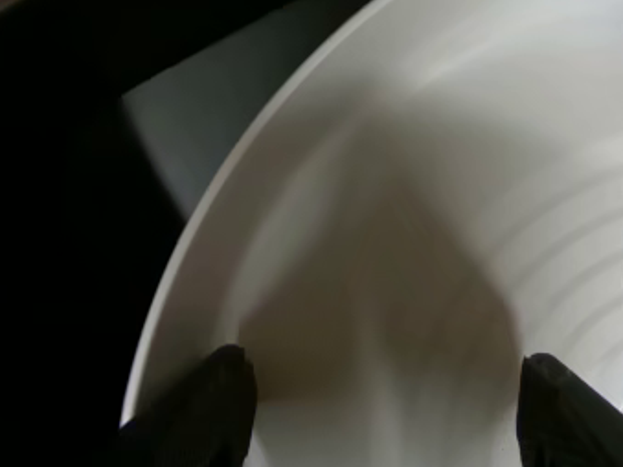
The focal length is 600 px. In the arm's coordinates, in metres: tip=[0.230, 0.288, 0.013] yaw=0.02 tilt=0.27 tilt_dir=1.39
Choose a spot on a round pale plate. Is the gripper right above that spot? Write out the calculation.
Round pale plate: at (589, 148)
Spot straight below the gripper: (379, 347)
Error right in the picture ≈ 0.036 m
Error up in the picture ≈ 0.035 m
Picture right, in the arm's axes = (cos(yaw), sin(yaw)) = (cos(0.02), sin(0.02)) = (1.000, 0.020)
Picture up, in the arm's axes = (-sin(yaw), cos(yaw)) = (-0.020, 1.000)
Move = error right * picture right + error up * picture up = 0.036 * (1.000, 0.020) + 0.035 * (-0.020, 1.000) = (0.035, 0.036) m
Goal = tip + move = (0.230, 0.288) + (0.035, 0.036) = (0.265, 0.324) m
Distance to move = sqrt(0.035^2 + 0.036^2) = 0.050 m
Lined up (within 0.02 m)? 0.050 >= 0.02, so no
